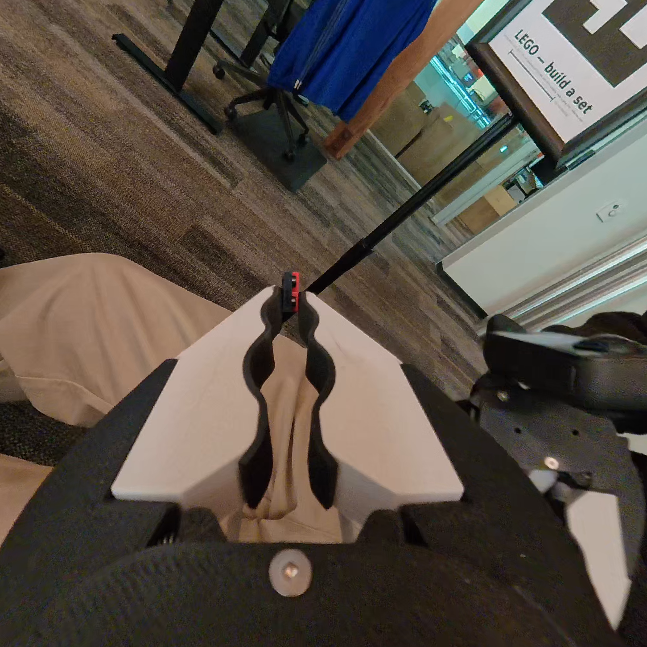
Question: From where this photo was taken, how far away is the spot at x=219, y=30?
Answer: 2412 mm

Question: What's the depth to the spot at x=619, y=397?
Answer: 150 mm

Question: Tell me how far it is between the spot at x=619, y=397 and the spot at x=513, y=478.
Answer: 113 mm

